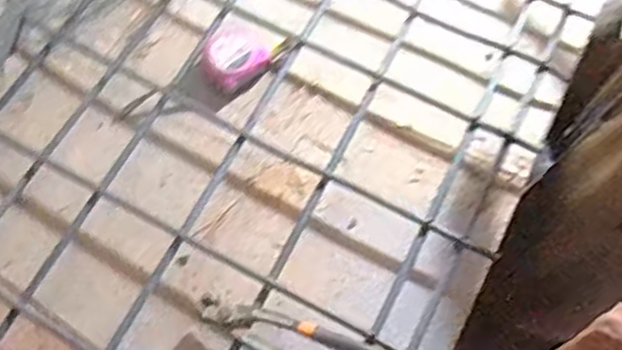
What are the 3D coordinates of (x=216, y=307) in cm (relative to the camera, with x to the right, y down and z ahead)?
(-8.8, 12.2, 61.5)

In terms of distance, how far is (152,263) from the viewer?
0.668 meters

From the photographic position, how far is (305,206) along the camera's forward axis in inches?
27.24

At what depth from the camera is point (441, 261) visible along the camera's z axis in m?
0.665

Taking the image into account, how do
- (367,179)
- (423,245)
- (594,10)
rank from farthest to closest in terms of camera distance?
(594,10) → (367,179) → (423,245)

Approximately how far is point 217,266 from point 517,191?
0.330 m

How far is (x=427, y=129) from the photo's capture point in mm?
748

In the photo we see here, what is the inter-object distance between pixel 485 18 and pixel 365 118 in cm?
21.3

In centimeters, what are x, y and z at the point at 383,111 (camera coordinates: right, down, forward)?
(8.0, -7.1, 75.6)

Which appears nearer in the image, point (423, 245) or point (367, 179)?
point (423, 245)

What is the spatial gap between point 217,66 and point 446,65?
266mm

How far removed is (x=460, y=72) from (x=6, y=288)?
1.798ft

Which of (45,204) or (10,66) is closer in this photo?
(45,204)

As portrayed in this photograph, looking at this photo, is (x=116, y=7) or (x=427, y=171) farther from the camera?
(x=116, y=7)

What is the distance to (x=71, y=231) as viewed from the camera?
67.8 centimetres

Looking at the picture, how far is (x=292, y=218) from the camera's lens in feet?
2.301

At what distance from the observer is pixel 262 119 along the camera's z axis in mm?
743

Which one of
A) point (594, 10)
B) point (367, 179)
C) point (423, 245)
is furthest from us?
point (594, 10)

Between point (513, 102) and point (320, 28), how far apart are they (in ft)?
0.781

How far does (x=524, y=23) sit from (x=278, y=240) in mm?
404

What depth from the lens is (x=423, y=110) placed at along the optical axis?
74.5 centimetres

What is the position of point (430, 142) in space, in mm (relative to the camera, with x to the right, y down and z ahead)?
(130, -35, 745)

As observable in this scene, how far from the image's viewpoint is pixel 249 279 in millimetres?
654
